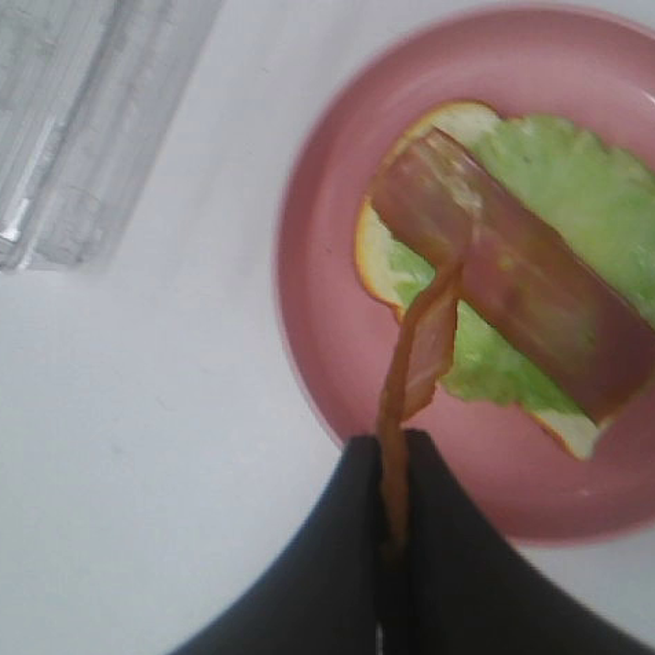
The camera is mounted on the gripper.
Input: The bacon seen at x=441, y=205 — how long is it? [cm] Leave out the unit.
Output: 12.8
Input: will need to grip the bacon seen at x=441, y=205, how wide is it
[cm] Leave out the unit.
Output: 4.3
